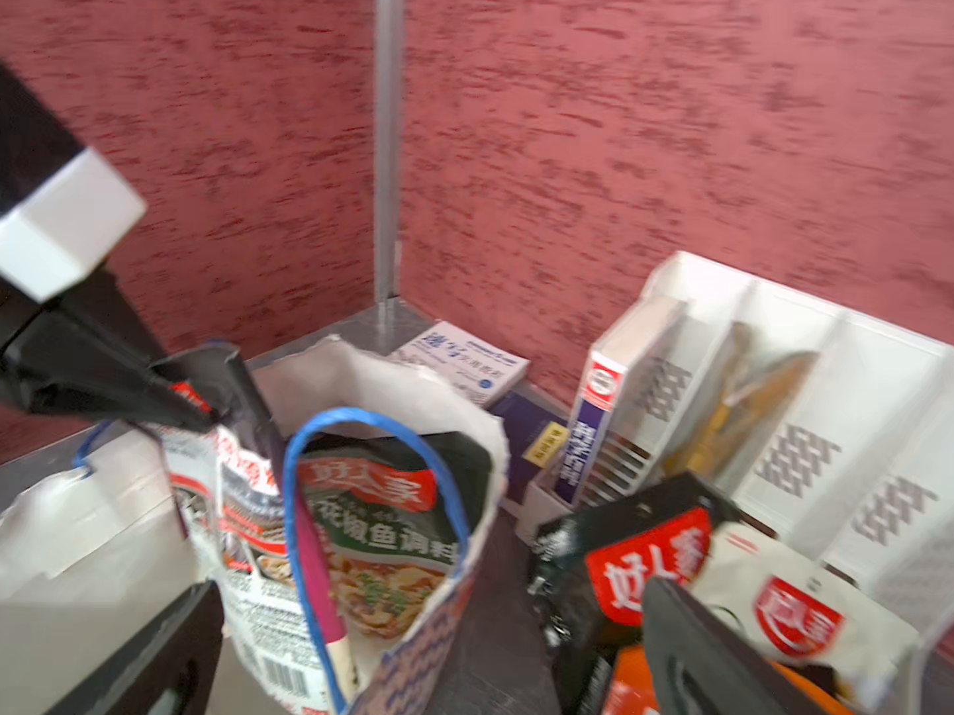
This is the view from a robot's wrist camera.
How far ahead, along the approach direction, is the black packet near x=602, y=549 from the gripper fingers?
=> 15.3 cm
Tell me which way, left or right, the TCP should go for the black packet near x=602, y=549.
=> right
